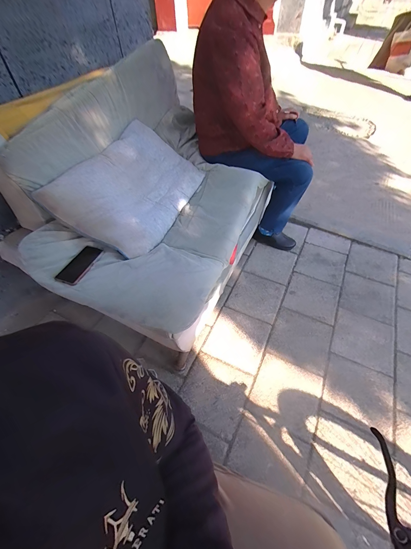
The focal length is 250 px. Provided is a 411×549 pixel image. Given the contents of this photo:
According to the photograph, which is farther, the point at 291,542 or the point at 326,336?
the point at 326,336

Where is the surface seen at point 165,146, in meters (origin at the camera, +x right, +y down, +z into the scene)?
(-0.190, -0.606, 1.173)

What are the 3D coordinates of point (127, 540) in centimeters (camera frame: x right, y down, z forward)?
(-6.7, 22.7, 21.1)

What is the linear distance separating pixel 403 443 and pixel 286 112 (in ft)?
4.984

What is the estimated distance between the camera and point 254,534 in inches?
16.88

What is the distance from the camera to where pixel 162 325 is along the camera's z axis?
0.697 metres

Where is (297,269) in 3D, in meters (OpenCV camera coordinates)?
(0.500, -0.030, 1.347)

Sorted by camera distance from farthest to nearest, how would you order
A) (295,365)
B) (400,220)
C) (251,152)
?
(400,220)
(251,152)
(295,365)

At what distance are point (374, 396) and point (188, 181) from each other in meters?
1.176

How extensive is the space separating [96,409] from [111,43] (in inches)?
70.02

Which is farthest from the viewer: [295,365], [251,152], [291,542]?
[251,152]

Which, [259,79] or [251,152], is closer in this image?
[259,79]

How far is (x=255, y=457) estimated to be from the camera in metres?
0.836

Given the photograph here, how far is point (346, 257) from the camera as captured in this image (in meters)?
1.413

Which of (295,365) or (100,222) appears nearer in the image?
(100,222)

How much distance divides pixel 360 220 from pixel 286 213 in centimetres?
69.2

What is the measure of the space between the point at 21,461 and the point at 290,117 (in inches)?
62.40

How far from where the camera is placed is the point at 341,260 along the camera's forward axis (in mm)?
1399

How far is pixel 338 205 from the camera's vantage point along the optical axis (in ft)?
5.620

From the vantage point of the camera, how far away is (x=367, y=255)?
1.416 meters

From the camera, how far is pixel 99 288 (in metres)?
0.753

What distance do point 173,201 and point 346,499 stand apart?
1224mm

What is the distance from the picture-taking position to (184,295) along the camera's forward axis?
28.66 inches
